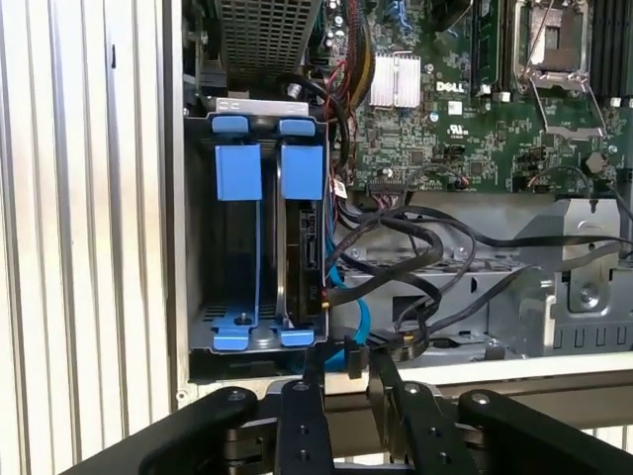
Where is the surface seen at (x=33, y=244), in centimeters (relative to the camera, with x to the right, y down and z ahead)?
(-22.4, 0.2, 30.6)

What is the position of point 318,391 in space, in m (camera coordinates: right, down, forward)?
(0.001, 0.041, 0.108)

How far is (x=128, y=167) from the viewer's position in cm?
31.8

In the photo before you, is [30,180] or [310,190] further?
[30,180]

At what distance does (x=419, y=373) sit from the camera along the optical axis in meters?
0.197

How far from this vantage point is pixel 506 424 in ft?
0.286

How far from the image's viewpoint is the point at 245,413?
97 mm

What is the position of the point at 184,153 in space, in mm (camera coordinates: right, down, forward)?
(-59, -40, 176)

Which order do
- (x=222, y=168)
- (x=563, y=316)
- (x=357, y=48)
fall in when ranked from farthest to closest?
(x=563, y=316) > (x=357, y=48) > (x=222, y=168)

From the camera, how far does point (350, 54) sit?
0.267 m

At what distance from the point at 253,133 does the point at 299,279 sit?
0.253 ft

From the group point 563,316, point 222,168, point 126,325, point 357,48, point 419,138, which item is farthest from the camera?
point 419,138

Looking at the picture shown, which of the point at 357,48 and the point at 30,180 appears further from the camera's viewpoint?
the point at 30,180

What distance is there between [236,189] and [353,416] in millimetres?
124

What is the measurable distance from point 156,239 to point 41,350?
0.126 metres

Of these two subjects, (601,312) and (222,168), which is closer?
(222,168)

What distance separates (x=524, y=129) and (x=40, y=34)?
0.418 m

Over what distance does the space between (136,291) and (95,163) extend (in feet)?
0.356

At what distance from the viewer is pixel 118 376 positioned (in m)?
0.324

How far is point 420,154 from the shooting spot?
1.138 feet

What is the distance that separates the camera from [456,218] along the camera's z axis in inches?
14.66

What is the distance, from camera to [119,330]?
1.060 ft

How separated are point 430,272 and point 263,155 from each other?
0.147 metres
